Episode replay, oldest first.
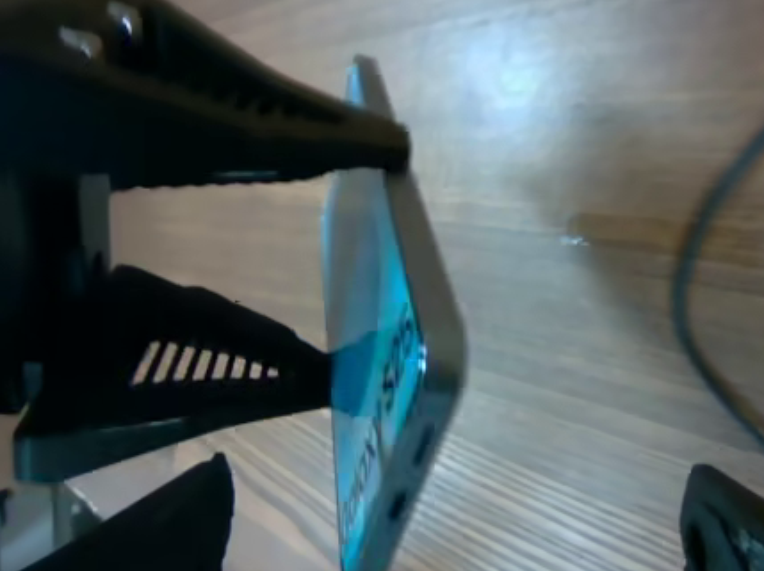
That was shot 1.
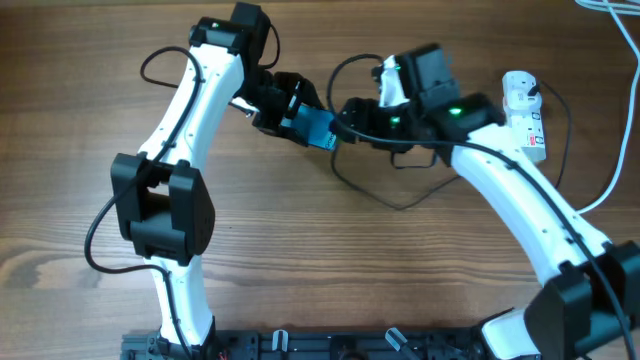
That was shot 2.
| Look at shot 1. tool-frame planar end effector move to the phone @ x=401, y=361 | left by 0.9 cm and up by 2.2 cm |
